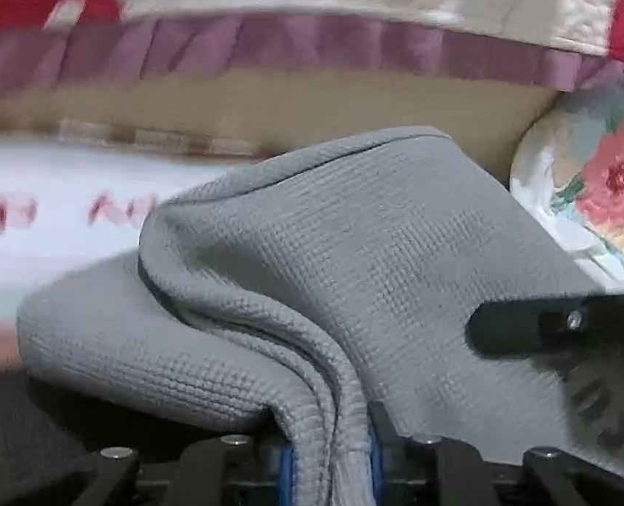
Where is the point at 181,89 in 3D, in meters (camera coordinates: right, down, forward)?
(-0.094, -0.119, 0.379)

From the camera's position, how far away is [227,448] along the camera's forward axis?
10.1cm

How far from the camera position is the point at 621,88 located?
56.0 centimetres

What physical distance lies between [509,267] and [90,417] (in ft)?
0.546

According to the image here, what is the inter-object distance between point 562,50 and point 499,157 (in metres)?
0.157

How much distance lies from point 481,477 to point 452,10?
0.430 meters

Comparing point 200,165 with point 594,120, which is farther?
point 594,120

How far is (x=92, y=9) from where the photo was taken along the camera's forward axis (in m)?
0.305

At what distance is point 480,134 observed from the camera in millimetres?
563

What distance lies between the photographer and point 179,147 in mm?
402

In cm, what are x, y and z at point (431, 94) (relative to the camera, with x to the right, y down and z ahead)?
(10.9, -14.8, 48.9)

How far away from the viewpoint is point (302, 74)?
416 mm

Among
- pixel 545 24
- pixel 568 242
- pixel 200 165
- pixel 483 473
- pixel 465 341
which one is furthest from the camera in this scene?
pixel 568 242

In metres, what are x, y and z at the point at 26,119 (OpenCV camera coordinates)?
(-0.193, -0.093, 0.331)

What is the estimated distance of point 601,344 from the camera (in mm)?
163

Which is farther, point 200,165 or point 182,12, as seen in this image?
point 200,165

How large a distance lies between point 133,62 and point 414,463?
32.5cm

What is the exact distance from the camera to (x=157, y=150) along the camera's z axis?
0.385 metres

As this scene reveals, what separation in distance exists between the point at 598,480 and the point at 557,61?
0.507 m

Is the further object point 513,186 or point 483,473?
point 513,186

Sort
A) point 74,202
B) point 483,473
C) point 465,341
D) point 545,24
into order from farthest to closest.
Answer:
point 545,24
point 74,202
point 465,341
point 483,473

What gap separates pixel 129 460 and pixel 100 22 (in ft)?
1.016

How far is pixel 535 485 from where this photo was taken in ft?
0.267
